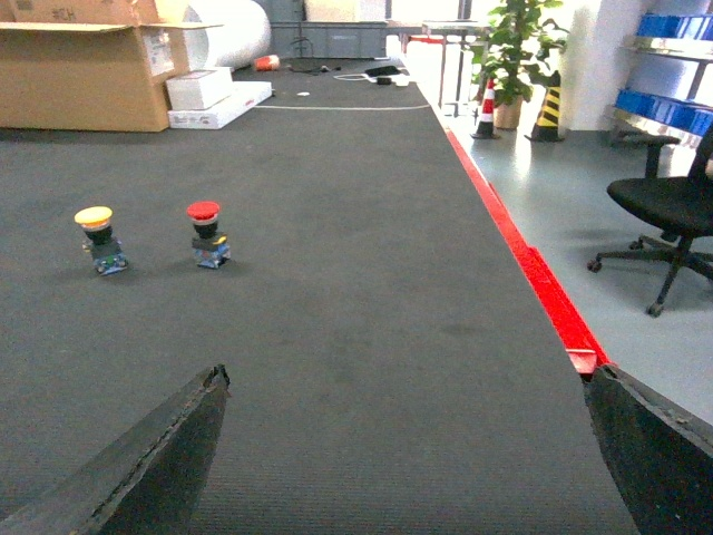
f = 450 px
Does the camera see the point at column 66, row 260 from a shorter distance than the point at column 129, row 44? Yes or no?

Yes.

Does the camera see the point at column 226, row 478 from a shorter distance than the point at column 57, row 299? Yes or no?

Yes.

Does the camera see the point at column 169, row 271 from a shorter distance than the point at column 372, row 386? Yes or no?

No.

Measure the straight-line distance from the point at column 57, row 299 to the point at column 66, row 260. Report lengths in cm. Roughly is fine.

10 centimetres.

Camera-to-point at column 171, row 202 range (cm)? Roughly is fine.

78 centimetres.

